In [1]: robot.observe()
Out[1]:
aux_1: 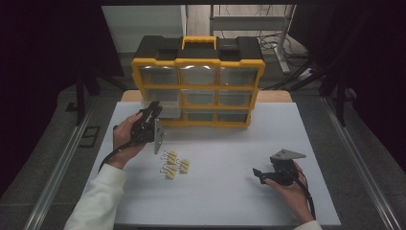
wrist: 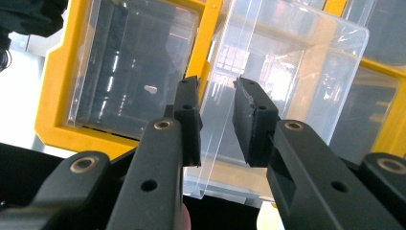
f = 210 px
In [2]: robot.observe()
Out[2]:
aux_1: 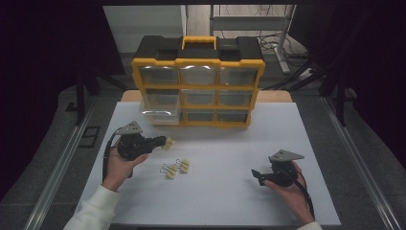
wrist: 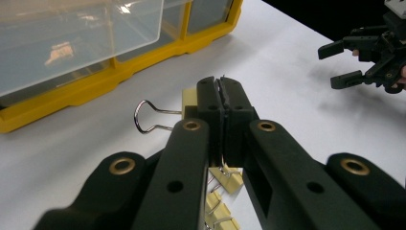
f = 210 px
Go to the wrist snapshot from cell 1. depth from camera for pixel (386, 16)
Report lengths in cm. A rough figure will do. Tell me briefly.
18 cm, roughly.
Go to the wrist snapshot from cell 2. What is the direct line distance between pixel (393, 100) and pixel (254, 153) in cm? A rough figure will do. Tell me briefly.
About 50 cm.
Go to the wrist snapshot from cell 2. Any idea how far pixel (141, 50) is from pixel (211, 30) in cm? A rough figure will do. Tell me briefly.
15 cm
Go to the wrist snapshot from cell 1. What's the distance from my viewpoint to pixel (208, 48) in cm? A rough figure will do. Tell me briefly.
I'd say 16 cm.
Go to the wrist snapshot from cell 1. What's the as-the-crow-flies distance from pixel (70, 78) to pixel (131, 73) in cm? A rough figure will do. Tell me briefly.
Roughly 4 cm.
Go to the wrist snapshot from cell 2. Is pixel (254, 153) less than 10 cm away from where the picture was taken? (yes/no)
yes
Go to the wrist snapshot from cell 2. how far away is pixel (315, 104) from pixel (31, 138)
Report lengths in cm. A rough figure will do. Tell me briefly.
Estimated: 39 cm.
